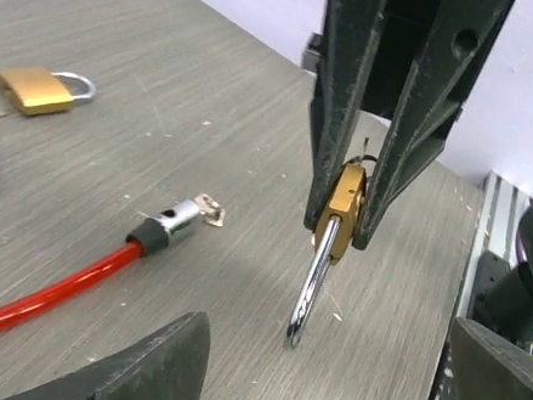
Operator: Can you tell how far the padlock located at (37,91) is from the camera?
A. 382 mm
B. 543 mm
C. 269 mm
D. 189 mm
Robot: A
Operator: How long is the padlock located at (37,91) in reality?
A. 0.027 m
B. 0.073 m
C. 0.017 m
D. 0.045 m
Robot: B
